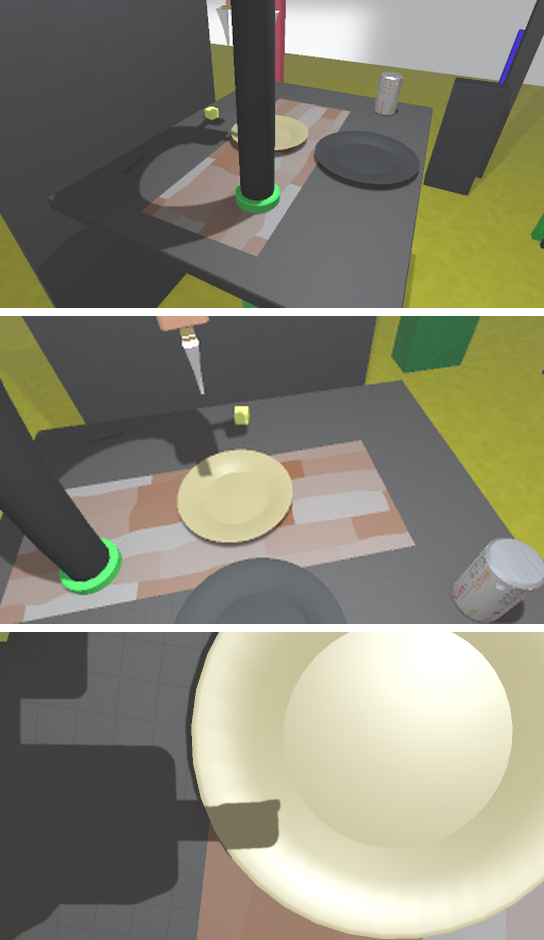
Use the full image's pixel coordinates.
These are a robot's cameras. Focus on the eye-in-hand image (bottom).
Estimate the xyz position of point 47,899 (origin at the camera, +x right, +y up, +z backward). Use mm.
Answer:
(-123, -62, -370)

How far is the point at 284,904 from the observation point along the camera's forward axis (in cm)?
34.2

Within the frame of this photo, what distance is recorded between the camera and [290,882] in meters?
0.343

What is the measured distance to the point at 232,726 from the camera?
1.085 feet

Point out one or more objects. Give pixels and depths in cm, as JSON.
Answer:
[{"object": "plate", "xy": [402, 732], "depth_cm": 33.7}]

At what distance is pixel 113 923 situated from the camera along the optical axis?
14.60 inches

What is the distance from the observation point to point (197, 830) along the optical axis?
358mm

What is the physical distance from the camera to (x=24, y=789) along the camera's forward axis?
35.7 cm

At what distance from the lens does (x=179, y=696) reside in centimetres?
34.3

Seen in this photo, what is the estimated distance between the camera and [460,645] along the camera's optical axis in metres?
0.326

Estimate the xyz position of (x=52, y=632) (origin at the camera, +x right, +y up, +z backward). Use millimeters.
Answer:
(-111, 78, -340)
